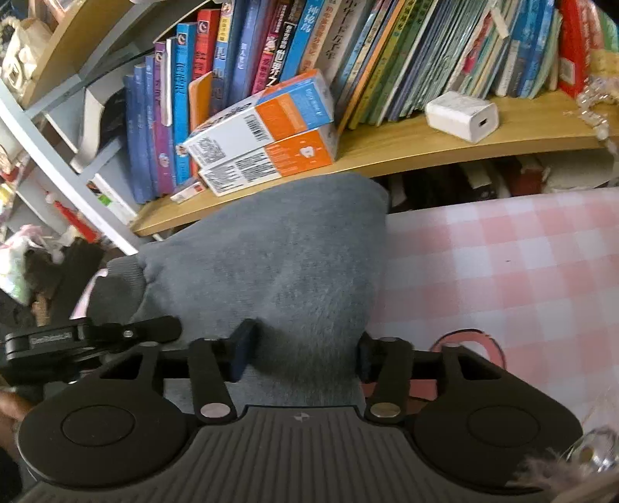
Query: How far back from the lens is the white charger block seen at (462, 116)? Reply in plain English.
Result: The estimated depth of the white charger block seen at (462, 116) from the camera is 17.7cm.
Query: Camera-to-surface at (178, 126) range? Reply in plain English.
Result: The picture puts the surface at (178, 126) at a depth of 30.8cm.
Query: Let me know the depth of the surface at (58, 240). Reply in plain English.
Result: By my estimate, the surface at (58, 240) is 54.2cm from the camera.
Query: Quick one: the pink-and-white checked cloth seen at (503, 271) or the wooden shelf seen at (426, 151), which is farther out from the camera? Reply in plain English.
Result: Comparing the pink-and-white checked cloth seen at (503, 271) and the wooden shelf seen at (426, 151), the more distant object is the wooden shelf.
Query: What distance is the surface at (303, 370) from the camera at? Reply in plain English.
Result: The range from the camera to the surface at (303, 370) is 11.4cm.
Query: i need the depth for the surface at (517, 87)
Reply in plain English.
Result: The camera sees the surface at (517, 87) at a depth of 18.5cm.
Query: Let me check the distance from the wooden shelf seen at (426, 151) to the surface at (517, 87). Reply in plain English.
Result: The real-world distance between the wooden shelf seen at (426, 151) and the surface at (517, 87) is approximately 13.8cm.
